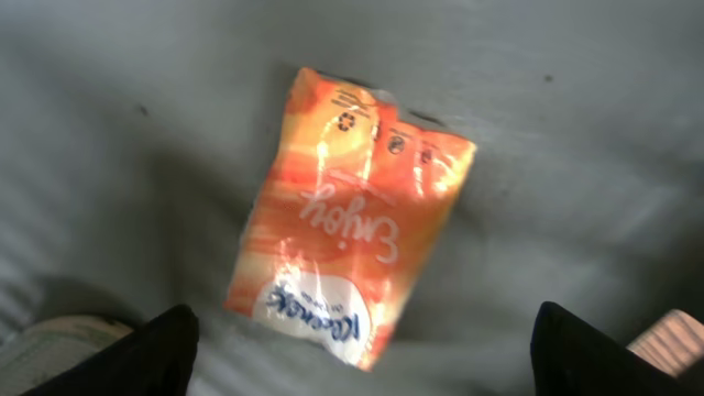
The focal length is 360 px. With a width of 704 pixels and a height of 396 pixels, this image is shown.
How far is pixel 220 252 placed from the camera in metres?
0.130

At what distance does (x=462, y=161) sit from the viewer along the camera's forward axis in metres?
0.102

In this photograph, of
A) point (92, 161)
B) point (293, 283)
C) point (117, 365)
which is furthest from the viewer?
point (92, 161)

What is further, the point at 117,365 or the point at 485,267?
the point at 485,267

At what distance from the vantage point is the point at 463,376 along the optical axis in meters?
0.139

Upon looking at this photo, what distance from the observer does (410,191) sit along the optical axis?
0.099 metres

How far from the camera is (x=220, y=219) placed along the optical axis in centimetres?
12.7

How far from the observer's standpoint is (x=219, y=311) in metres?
0.137

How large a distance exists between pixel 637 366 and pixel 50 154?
0.172 metres

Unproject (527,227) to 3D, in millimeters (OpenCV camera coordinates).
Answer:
(60, 10, 123)

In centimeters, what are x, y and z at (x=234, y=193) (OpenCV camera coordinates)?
(-4.1, -0.2, 12.4)

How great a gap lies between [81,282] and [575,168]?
183 mm

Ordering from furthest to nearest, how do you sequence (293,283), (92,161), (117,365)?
(92,161) > (293,283) > (117,365)

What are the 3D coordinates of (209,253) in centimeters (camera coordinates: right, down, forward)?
(-5.3, 2.0, 13.1)

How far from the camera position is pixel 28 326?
14.2 cm

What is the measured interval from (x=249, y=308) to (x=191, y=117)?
6.5 cm

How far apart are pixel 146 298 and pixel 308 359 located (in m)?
0.067

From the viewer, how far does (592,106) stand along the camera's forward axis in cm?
11.2

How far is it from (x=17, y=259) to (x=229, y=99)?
4.11 inches

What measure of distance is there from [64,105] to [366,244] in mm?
111

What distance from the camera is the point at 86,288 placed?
5.36 inches

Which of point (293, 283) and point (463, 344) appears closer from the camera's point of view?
point (293, 283)
